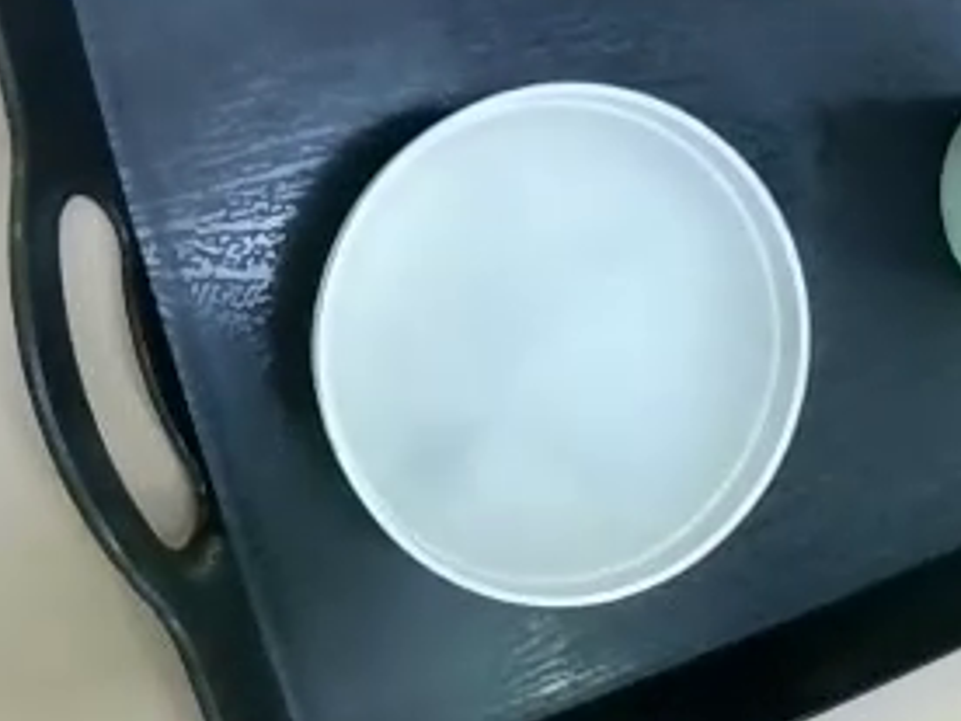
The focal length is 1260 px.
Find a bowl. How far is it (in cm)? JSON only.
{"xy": [558, 395], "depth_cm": 29.8}
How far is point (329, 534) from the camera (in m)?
0.317
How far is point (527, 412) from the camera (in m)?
0.299
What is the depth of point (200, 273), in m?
0.294
